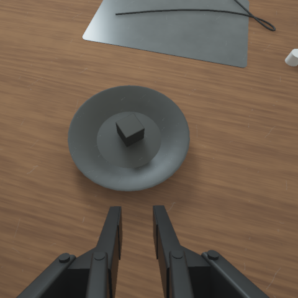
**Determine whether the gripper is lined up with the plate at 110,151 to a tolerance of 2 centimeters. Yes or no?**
no

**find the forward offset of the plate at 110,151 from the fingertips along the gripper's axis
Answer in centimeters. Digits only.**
14.6

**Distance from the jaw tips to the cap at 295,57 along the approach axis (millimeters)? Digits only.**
236

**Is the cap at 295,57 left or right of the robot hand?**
right

